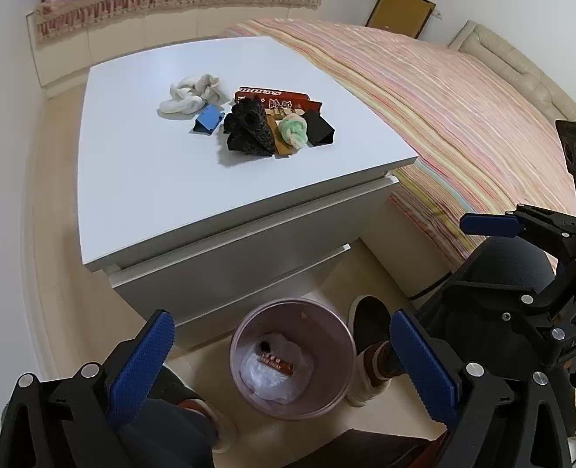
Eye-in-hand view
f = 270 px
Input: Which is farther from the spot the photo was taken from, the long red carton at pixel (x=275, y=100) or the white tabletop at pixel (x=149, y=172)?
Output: The long red carton.
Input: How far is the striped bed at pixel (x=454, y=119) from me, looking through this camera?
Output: 56.5 cm.
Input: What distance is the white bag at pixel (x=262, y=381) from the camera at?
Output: 52.2 cm.
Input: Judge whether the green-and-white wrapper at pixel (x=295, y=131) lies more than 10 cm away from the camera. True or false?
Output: True.
